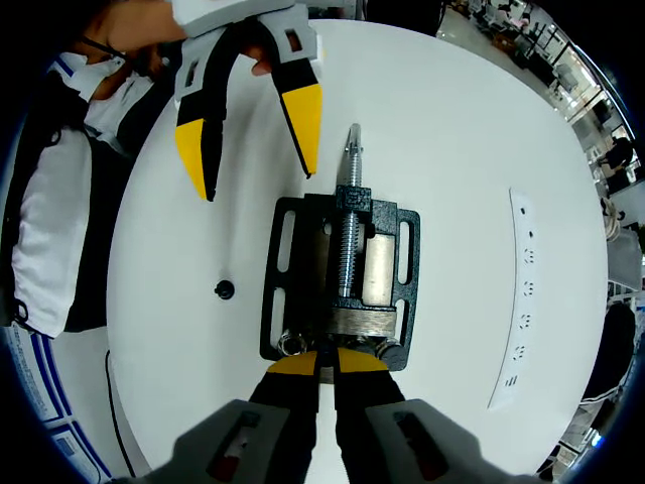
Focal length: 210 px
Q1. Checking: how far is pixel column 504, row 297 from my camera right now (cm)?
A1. 17.9 cm

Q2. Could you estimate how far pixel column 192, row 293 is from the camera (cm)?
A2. 19.0 cm

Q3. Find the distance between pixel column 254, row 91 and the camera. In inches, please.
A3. 9.1 in

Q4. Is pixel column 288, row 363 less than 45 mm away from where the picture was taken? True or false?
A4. false

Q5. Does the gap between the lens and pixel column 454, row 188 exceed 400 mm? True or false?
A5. false

